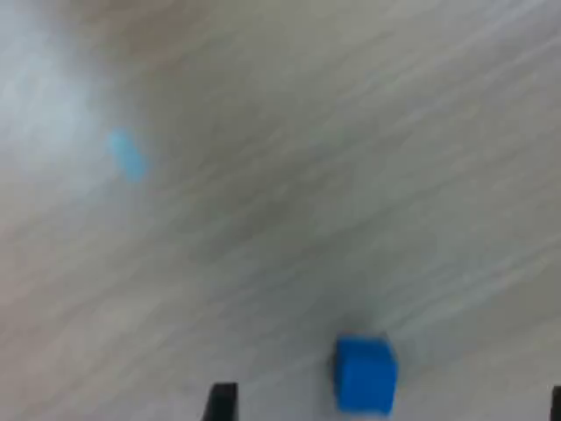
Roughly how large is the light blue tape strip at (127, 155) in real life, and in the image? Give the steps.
Real size ≈ 2.5 cm
Endpoints: (112, 132), (142, 178)
Apparent size = sqrt((142 - 112)^2 + (178 - 132)^2) = 55 px
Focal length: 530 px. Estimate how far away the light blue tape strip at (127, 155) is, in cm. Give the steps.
Distance from the camera = focal length * real size / apparent size = 530 * 2.5 / 55 = 24.1 cm
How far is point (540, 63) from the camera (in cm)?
24.7
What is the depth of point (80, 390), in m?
0.278
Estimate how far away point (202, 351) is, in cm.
27.4
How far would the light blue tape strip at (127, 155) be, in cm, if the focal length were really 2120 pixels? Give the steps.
Distance from the camera = focal length * real size / apparent size = 2120 * 2.5 / 55 = 96.4 cm
